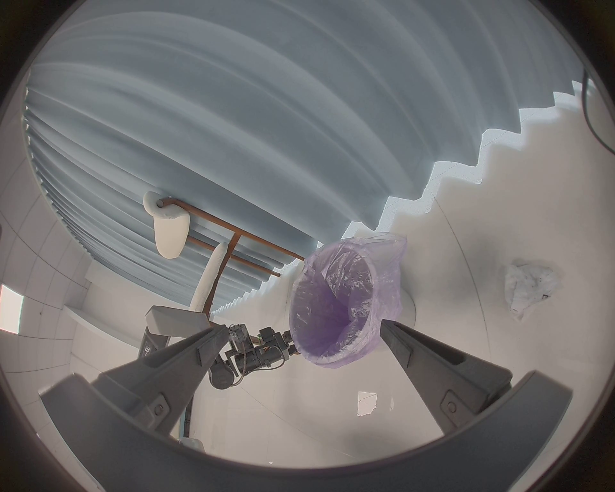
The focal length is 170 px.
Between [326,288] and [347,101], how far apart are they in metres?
0.415

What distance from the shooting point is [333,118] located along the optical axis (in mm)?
347

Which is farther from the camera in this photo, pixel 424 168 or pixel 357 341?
pixel 424 168

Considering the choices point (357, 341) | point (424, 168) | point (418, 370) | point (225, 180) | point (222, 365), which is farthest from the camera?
point (225, 180)

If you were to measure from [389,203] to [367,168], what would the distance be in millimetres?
161

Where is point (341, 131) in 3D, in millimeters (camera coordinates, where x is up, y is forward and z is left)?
(301, 382, -91)

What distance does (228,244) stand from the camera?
65.1cm

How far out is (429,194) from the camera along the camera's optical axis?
0.437m

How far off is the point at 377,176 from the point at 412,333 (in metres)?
0.521

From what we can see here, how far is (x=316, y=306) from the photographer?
362 mm

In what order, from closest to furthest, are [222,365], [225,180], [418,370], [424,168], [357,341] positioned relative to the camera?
[418,370] < [357,341] < [222,365] < [424,168] < [225,180]

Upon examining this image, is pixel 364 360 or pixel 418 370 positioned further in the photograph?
pixel 364 360

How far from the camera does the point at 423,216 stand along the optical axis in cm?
43.3

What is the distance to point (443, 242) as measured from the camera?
14.02 inches

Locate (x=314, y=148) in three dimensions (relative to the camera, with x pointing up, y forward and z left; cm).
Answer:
(25.3, 39.5, -2.1)

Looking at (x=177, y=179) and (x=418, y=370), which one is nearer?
(x=418, y=370)

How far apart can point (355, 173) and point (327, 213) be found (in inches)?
8.09

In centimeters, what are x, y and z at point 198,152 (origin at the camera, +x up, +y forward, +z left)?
(28.6, 41.4, 33.1)

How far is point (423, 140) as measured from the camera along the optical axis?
0.356 m

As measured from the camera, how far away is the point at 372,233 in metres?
0.589

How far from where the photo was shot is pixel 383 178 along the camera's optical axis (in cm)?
48.0

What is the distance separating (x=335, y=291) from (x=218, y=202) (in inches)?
21.04

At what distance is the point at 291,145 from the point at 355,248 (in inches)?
11.50
